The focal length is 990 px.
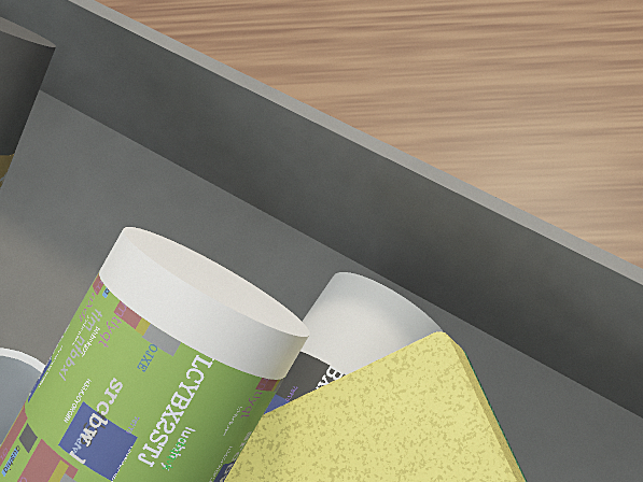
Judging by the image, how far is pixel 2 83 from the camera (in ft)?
1.044

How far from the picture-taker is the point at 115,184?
0.509 metres

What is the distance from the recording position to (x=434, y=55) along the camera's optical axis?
1.730 feet

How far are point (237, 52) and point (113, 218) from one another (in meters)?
0.118

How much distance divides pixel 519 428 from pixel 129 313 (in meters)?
0.217

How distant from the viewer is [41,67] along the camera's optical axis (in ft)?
1.088

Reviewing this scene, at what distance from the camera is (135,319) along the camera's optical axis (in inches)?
10.90

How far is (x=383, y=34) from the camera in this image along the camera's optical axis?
537mm

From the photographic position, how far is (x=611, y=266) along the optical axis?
33.6 centimetres

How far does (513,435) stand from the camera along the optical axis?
0.432 m

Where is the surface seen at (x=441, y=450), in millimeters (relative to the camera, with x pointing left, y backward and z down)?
(-38, -314, 66)

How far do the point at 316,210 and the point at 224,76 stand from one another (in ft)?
0.287

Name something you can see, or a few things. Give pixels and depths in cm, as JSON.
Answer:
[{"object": "sponge", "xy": [379, 472], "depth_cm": 31.8}]

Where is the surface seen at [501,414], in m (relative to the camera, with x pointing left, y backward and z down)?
(-0.079, -0.436, 0.076)
